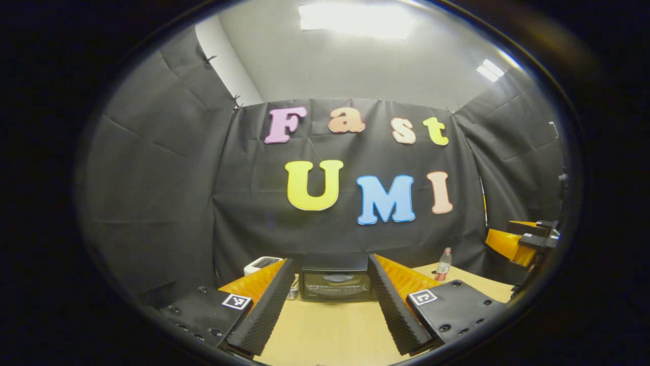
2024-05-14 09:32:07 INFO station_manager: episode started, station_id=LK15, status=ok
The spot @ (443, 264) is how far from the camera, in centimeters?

50.6 cm

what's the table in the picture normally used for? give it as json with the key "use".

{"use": "putting things on or working at"}

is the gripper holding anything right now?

no, there's nothing held between its fingers.

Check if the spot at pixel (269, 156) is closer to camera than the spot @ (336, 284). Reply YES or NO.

NO

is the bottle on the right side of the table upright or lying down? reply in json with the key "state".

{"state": "upright"}

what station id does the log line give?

the station id is LK15.

